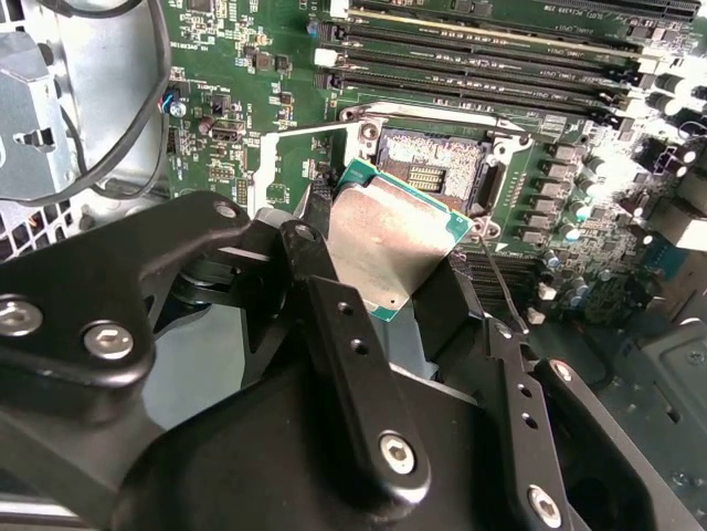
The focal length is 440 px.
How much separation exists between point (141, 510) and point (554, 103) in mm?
238

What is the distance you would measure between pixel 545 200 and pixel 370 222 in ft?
0.49

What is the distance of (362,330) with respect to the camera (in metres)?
0.09

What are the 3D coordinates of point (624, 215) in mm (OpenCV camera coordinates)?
(161, -28, 256)

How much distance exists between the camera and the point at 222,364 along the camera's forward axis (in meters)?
0.23

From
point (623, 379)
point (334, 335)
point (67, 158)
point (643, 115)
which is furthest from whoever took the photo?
point (623, 379)

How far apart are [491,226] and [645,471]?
0.18 meters

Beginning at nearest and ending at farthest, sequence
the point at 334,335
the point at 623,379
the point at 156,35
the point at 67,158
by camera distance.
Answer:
the point at 334,335 → the point at 67,158 → the point at 156,35 → the point at 623,379

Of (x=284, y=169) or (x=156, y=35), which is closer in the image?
(x=156, y=35)

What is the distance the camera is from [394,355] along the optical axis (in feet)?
0.84

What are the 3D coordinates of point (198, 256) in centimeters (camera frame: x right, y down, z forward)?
(-3.5, -0.2, 10.0)

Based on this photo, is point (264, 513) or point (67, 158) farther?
point (67, 158)

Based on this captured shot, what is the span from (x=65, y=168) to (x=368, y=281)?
12.2cm

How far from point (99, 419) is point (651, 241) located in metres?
0.30

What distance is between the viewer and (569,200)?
251 millimetres

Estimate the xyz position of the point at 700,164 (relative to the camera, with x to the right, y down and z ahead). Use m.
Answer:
(0.188, -0.053, 0.233)

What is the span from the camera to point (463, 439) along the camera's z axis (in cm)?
8.1

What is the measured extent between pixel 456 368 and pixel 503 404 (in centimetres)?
2.7

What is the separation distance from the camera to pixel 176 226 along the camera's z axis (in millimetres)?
94

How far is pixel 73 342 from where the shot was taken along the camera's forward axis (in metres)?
0.06

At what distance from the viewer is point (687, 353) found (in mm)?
232

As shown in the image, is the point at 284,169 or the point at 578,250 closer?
the point at 284,169

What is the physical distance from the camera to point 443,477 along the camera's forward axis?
0.07 meters
